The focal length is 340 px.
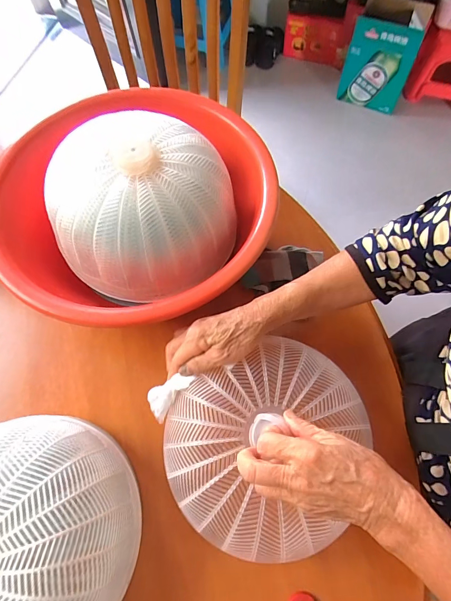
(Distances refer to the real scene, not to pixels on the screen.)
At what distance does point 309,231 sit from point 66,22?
2099 mm

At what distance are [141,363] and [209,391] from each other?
0.155m

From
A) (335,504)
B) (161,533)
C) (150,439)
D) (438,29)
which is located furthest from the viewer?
(438,29)

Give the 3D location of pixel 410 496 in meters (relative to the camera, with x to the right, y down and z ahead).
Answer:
(0.142, 0.150, 0.254)

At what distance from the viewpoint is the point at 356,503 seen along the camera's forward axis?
0.859ft

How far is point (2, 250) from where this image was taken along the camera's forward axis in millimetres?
423

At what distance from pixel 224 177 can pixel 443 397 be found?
360mm

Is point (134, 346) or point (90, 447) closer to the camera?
point (90, 447)

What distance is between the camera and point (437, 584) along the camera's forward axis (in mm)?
238

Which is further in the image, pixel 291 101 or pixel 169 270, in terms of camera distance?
pixel 291 101

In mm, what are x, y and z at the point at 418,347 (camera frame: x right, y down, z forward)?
(259, 63, 443)

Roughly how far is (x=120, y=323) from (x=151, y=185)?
15.6 cm

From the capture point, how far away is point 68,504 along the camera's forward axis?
314 mm

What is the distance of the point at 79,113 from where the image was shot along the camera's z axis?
19.41 inches

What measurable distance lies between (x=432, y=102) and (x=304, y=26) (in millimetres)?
720

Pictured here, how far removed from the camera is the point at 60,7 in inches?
69.24

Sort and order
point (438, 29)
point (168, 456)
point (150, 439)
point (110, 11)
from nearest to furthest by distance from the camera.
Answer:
point (168, 456) → point (150, 439) → point (110, 11) → point (438, 29)

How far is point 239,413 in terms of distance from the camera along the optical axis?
34.6 centimetres

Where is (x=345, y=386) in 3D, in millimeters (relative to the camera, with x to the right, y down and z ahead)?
(131, 94, 367)

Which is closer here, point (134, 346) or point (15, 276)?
point (15, 276)

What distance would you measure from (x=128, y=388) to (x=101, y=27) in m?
0.919

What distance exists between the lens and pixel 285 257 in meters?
0.491

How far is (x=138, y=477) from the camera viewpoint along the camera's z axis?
426mm
